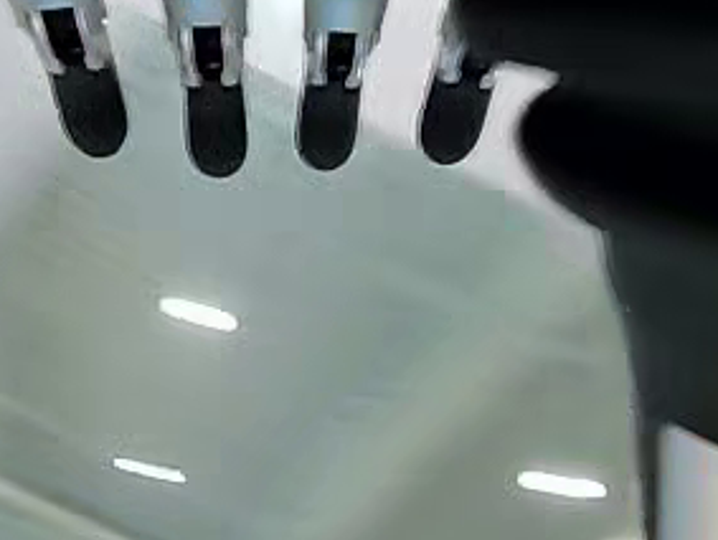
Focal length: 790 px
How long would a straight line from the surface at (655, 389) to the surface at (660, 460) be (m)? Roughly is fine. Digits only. 0.02
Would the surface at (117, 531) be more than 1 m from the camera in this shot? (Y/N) N
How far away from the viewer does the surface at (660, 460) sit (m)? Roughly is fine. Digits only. 0.12
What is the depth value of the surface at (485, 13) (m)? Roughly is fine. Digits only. 0.07
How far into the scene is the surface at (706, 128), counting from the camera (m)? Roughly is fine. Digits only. 0.07
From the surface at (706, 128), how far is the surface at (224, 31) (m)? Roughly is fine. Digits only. 0.09
